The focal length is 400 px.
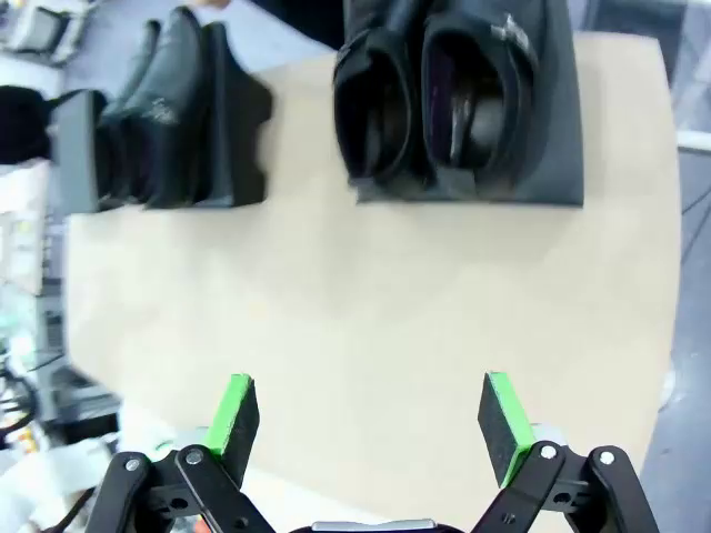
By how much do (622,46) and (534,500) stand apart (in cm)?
44.8

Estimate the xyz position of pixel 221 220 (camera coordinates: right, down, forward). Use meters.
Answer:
(-0.199, -0.080, 0.562)

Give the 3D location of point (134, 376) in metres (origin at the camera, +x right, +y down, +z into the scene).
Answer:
(-0.441, 0.203, 0.693)

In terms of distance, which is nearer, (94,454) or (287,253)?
(287,253)

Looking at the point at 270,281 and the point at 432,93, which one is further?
the point at 270,281

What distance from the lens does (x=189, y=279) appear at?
0.60 meters

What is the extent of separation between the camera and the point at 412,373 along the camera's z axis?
427 millimetres

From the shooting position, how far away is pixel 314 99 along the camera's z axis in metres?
0.48

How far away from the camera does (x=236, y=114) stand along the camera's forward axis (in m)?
0.46

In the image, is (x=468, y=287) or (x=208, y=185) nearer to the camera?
(x=468, y=287)

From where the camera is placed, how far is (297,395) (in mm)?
501

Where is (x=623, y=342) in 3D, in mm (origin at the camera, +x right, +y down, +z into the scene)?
(257, 65, 323)

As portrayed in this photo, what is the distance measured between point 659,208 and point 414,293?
0.27 meters

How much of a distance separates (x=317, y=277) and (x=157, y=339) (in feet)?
1.20

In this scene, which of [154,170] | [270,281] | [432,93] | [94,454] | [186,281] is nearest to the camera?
[432,93]

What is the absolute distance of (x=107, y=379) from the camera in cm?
75.8

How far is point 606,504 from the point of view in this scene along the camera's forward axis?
72 millimetres

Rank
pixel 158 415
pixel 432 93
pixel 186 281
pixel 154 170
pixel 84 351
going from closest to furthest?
pixel 432 93, pixel 154 170, pixel 186 281, pixel 158 415, pixel 84 351

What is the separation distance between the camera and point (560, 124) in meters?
0.28

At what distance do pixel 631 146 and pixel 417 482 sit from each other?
17.09 inches

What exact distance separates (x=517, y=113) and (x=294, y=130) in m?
0.33

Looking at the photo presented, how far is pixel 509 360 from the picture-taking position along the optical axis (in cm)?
37.7

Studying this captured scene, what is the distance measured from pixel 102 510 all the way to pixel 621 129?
45.5 cm
